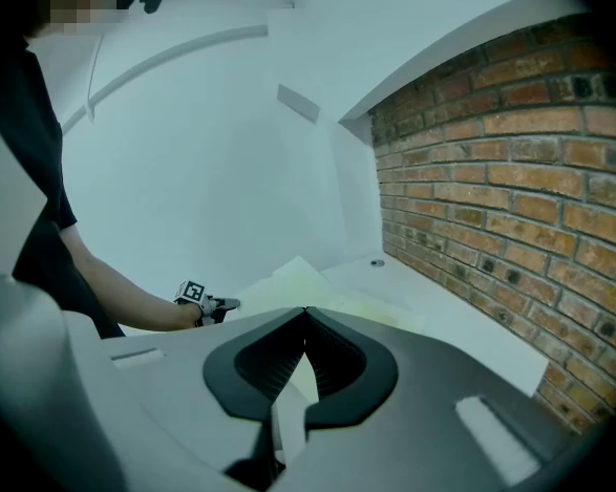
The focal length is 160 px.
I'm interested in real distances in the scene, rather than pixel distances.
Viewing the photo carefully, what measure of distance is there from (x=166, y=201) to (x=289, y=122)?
771mm

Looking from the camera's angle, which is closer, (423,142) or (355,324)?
(355,324)

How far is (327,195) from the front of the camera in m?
0.793

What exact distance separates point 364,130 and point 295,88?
363 millimetres

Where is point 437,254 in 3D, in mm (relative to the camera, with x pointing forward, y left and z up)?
(474, -458, -37)

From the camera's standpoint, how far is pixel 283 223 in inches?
32.22

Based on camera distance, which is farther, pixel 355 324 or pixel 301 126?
pixel 301 126

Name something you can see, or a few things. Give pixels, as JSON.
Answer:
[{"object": "folder", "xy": [298, 284]}]

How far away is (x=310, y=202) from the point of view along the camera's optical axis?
2.646 feet

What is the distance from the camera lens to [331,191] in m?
0.750

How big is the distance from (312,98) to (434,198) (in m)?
0.636

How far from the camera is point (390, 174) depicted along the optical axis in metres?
0.591

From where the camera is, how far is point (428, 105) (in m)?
0.299

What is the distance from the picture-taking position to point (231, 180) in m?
0.704

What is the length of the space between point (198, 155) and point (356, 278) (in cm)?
95.7

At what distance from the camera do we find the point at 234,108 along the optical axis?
58.2 cm

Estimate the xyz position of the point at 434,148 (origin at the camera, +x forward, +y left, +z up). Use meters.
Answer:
(0.354, -0.389, 0.291)

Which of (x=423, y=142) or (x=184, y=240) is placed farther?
(x=184, y=240)
